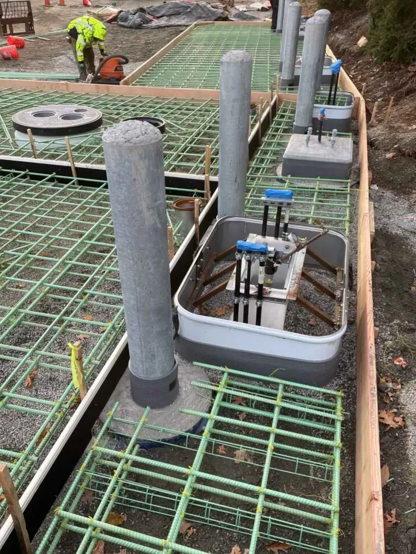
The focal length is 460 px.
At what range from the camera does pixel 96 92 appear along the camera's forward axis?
484 inches

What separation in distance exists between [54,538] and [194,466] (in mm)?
1095

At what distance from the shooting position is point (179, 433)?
3.90 meters

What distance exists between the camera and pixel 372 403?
12.2ft

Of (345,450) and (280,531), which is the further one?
(345,450)

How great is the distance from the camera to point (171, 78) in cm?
1368

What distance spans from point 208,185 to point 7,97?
768 cm

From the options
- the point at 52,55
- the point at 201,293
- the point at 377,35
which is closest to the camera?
the point at 201,293

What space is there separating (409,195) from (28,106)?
8.91 m

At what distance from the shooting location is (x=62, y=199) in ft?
25.4

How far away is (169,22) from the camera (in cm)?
2485

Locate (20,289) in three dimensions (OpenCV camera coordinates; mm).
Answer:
(-2343, 162, 5701)

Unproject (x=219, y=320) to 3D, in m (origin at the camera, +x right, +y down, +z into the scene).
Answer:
(0.11, 0.40, 4.25)

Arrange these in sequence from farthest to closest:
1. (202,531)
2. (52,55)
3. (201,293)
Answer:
(52,55) → (201,293) → (202,531)

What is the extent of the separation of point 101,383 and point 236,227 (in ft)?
9.04

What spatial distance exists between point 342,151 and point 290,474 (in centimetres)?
614

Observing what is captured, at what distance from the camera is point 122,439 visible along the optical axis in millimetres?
3955

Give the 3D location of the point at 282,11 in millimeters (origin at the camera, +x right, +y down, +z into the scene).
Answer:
(2884, -10277, 17876)

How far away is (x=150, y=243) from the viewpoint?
315cm

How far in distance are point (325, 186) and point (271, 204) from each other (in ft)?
11.3

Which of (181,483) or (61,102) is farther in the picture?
(61,102)

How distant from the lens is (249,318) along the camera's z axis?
4.79m

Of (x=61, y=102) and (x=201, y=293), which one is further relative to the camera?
(x=61, y=102)
